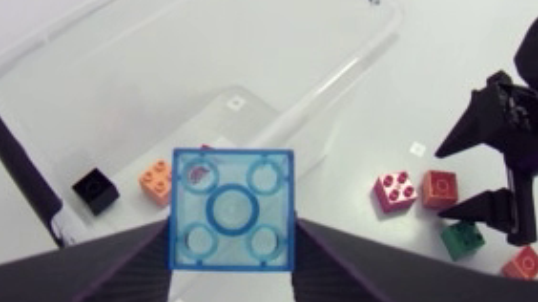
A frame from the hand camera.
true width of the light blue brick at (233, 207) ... 3 cm
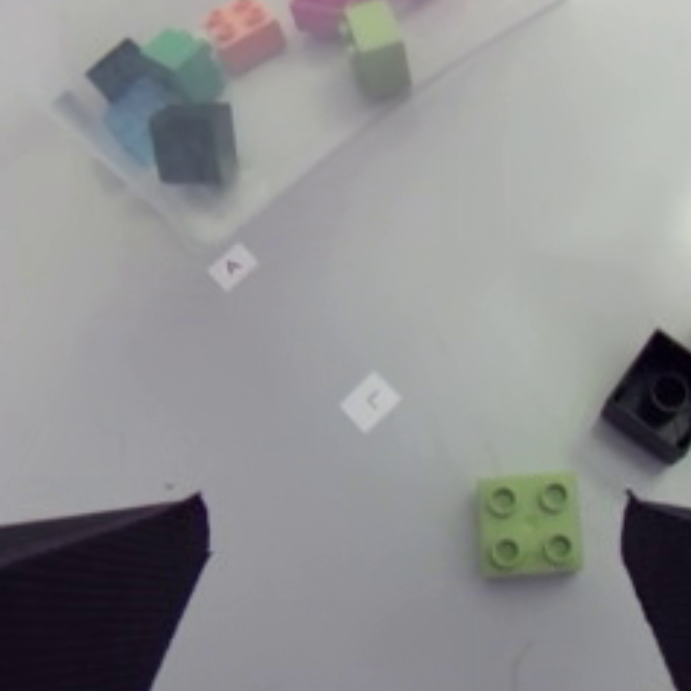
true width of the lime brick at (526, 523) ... 3 cm
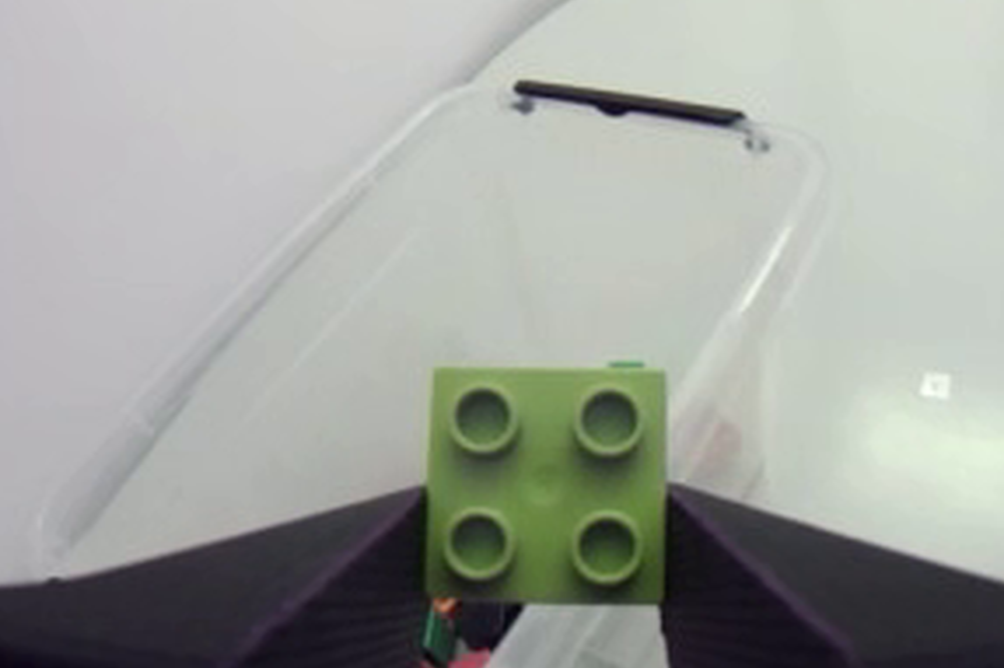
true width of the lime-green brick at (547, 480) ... 3 cm
